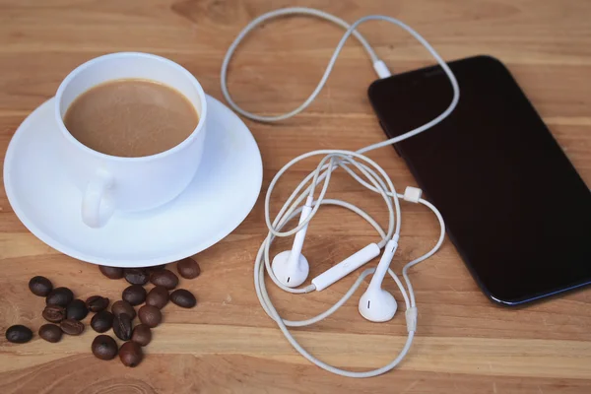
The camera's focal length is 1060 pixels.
Prompt: Range to the tangled white cable @ (312, 205)?
Response: 53.0 centimeters.

Prompt: What's the depth of the white earbud @ (294, 257) in this frame?
Response: 51.7 centimeters.

Prompt: I need to know which of the white coffee cup and pixel (352, 137) is farther from the camera.
Response: Pixel (352, 137).

Prompt: What is the depth value of the cup rim?
Response: 52.4 centimeters.

Prompt: What's the depth of pixel (458, 6) in this frame?
Response: 66.1 centimeters.

Prompt: depth of pixel (300, 181)
Response: 56.5 centimeters.

Prompt: distance camera pixel (516, 143)
Response: 57.8 centimeters.

Prompt: What is the direct line distance between the cup rim @ (131, 54) and the white coffee cup @ (128, 172)?
Response: 6.8 centimeters.

